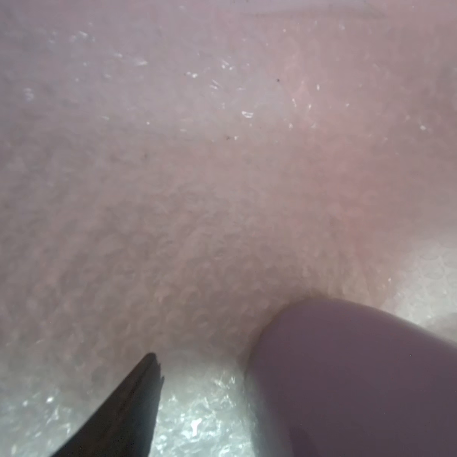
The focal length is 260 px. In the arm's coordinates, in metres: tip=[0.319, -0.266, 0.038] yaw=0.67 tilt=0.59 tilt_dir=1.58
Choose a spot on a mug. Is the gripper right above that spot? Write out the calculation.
Mug: at (370, 376)
Where the gripper would land: (224, 343)
Offset right in the image ≈ 0.033 m
Offset up in the image ≈ 0.005 m, after correcting for the viewing angle (in raw pixels, the point is below the landing spot)
Image right, in the arm's axes = (cos(yaw), sin(yaw)) = (cos(0.67), sin(0.67)) = (0.784, 0.621)
Image up, in the arm's axes = (-sin(yaw), cos(yaw)) = (-0.621, 0.784)
Move = offset right * image right + offset up * image up = 0.033 * (0.784, 0.621) + 0.005 * (-0.621, 0.784) = (0.023, 0.024) m
Target = tip + move = (0.319, -0.266) + (0.023, 0.024) = (0.342, -0.242) m
Distance to move = sqrt(0.023^2 + 0.024^2) = 0.033 m
Lined up (within 0.02 m)? 0.033 >= 0.02, so no
